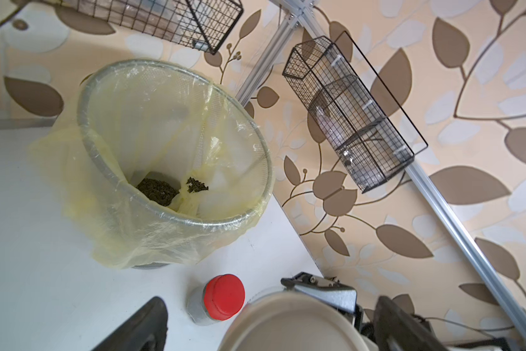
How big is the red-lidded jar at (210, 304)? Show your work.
Real size: about 12.1 cm
Opposite edges: (190, 317), (242, 285)
Size in the image = sqrt((242 - 190)^2 + (317 - 285)^2) = 61 px
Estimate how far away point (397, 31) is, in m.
0.514
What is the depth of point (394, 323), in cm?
8.1
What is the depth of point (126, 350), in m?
0.069
